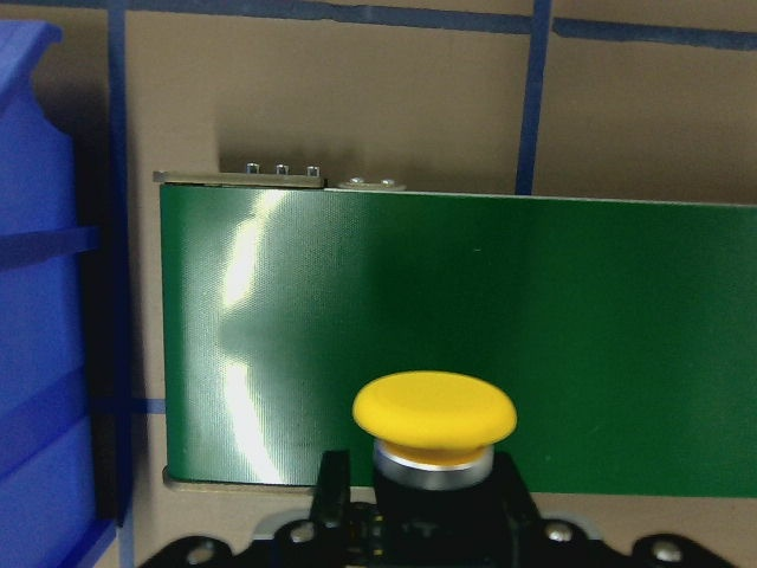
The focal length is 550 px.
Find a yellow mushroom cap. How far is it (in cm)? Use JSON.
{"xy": [434, 414], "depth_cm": 13.8}
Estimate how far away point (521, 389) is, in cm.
27.5
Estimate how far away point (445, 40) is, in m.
0.31
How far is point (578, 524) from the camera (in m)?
0.11
